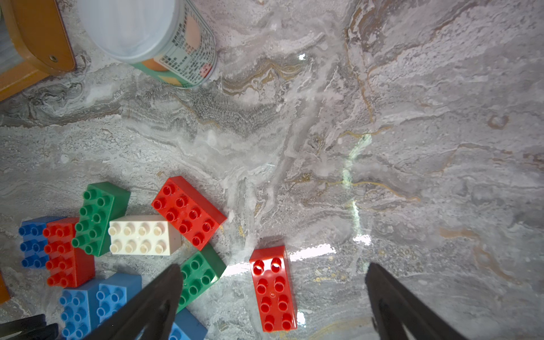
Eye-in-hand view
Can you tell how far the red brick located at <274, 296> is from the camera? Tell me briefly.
Estimated at 16.9 cm.

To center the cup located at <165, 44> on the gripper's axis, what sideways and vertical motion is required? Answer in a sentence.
Adjust 7.1 cm to the left and 9.9 cm up.

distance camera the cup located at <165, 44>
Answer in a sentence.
Its depth is about 12.5 cm.

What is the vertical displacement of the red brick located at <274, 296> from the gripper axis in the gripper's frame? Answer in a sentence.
Move 8.4 cm down.

